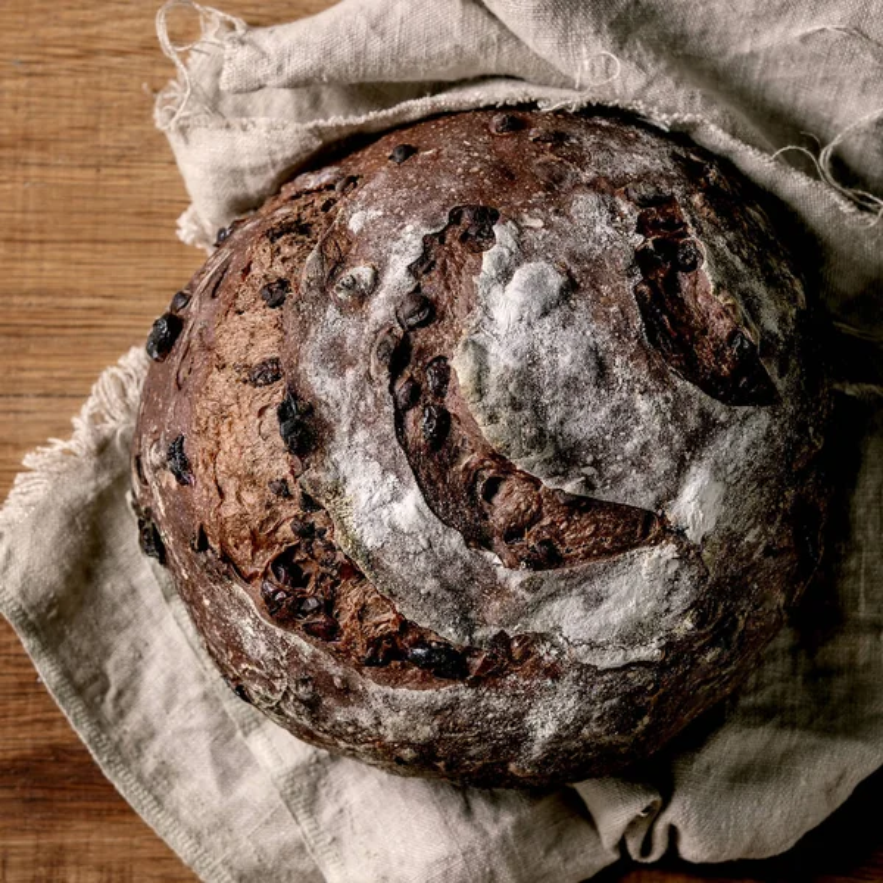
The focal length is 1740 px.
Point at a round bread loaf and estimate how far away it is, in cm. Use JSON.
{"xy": [486, 445], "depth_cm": 51.2}
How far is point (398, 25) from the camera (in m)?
0.591
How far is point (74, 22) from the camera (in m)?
0.671
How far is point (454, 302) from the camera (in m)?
0.517
